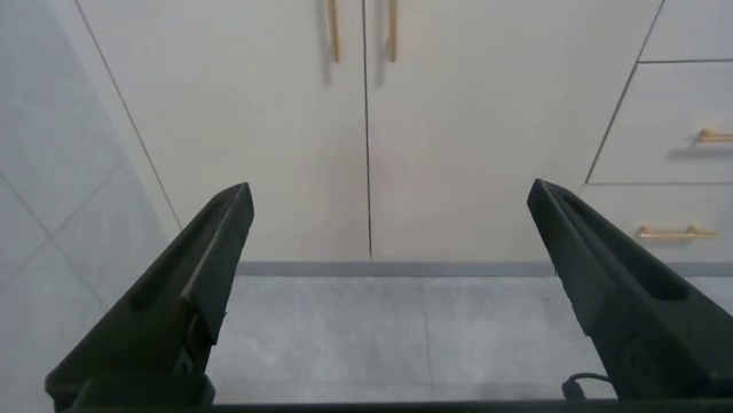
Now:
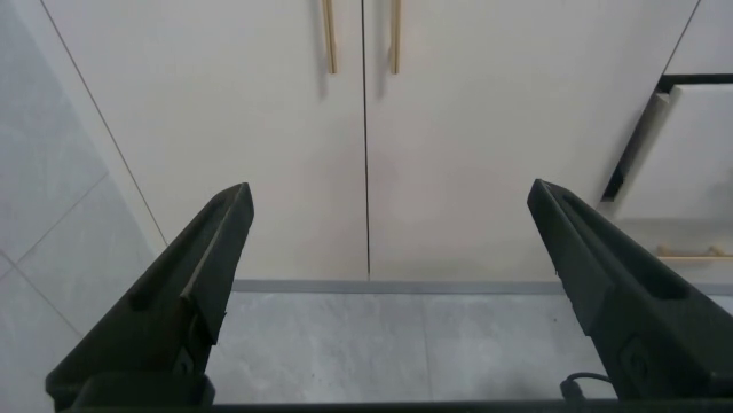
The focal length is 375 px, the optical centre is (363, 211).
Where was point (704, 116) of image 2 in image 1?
[678, 101]
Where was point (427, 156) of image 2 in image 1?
[424, 140]
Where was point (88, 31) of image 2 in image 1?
[115, 26]
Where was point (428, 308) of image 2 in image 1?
[427, 289]
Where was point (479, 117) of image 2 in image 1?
[471, 103]
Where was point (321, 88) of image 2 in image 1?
[326, 77]
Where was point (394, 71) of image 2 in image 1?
[392, 59]
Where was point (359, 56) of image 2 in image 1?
[360, 47]
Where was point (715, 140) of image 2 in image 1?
[689, 123]
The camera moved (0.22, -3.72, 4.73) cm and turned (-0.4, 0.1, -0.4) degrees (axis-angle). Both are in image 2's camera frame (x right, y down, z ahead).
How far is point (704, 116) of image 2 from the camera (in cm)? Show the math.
Match in image 1: (678, 101)
Lens distortion: small
Corrected for the turn = (678, 101) rotated by (0.4, -0.1, 0.4) degrees = (678, 101)
Disparity in x = 678 - 704 = -26 px
Pixels from centre = 678 - 363 = 315 px
Depth = (focal length * move right - pixels from centre * move ahead) / disparity = (375 * 0.22 - 315 * 4.73) / (-26) = (82.5 - 1489.95) / (-26) = -1407.45 / (-26) = 54.1 cm
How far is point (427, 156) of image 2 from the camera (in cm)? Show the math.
Match in image 1: (424, 140)
Lens distortion: small
Corrected for the turn = (424, 140) rotated by (0.4, -0.1, 0.4) degrees = (424, 138)
Disparity in y = 138 - 156 = -18 px
Pixels from centre = 138 - 211 = -73 px
Depth = (focal length * move down - pixels from centre * move ahead) / disparity = (375 * (-3.72) - (-73) * 4.73) / (-18) = (-1395 - (-345.29)) / (-18) = -1049.71 / (-18) = 58.3 cm
